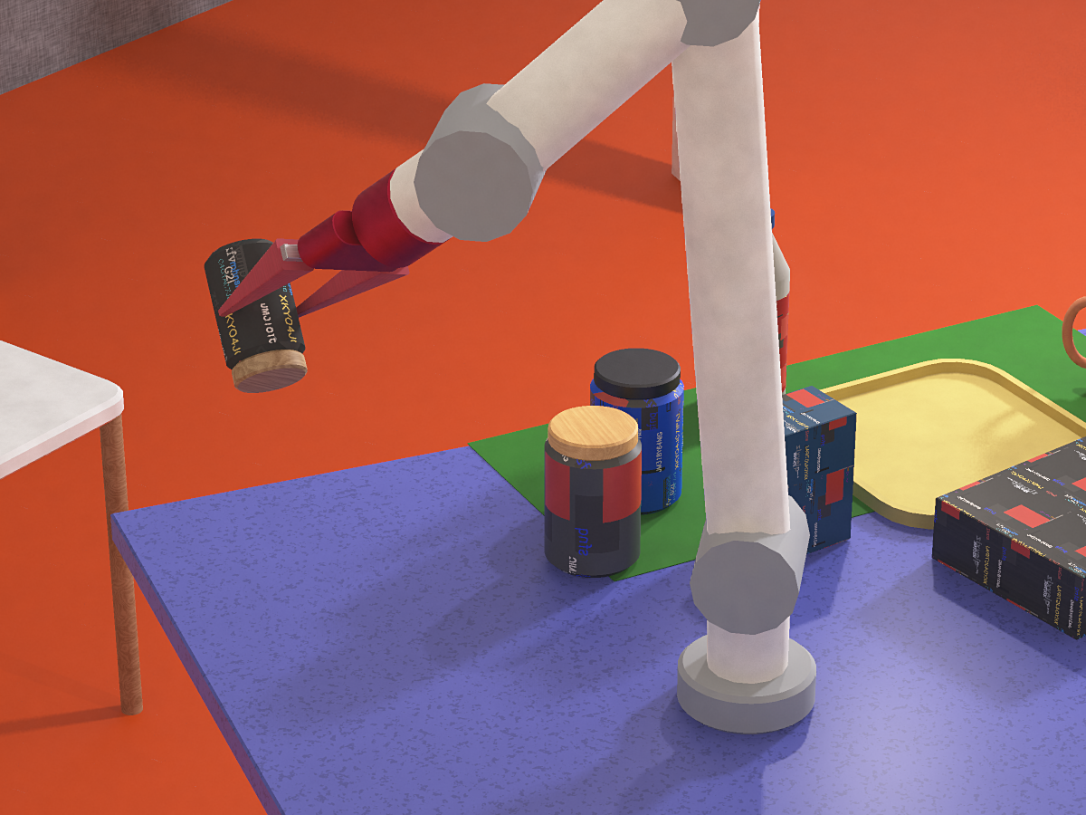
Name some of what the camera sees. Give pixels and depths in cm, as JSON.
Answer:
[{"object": "tray", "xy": [944, 432], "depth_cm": 283.9}]

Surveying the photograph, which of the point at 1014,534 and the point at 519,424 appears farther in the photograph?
the point at 519,424

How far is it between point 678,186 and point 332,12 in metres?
1.134

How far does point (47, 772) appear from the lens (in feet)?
12.564

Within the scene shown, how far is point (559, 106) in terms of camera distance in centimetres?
213.2

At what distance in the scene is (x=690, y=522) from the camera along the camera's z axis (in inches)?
106.06

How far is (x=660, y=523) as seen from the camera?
269.3 cm

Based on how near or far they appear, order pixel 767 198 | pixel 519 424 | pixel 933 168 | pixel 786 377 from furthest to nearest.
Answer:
pixel 933 168, pixel 519 424, pixel 786 377, pixel 767 198

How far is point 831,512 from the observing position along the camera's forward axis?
264.0 cm

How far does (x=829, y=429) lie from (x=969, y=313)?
2.459 m

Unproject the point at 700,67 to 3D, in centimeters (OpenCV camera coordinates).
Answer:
(11.1, -24.1, 217.1)

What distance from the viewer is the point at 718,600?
2.351 metres

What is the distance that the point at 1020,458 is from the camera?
9.163 feet

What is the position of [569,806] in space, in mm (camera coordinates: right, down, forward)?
(20, 301, 2309)

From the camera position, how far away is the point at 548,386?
4779 mm

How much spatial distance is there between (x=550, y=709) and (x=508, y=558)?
24.2 centimetres

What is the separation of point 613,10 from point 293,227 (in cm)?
321.9

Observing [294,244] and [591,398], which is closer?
[294,244]
